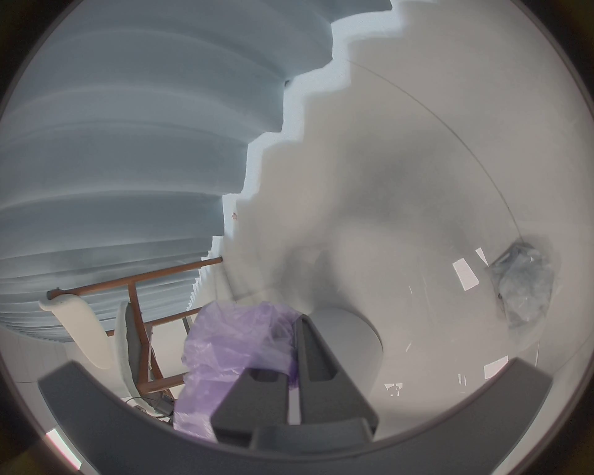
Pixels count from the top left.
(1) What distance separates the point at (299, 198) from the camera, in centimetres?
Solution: 31.0
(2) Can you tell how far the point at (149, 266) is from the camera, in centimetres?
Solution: 50.5
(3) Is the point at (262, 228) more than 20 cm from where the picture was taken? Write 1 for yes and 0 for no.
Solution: 1
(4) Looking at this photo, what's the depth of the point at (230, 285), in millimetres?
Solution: 596
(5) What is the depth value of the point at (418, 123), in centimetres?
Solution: 15.0
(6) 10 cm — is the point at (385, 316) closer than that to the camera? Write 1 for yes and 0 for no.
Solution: 0
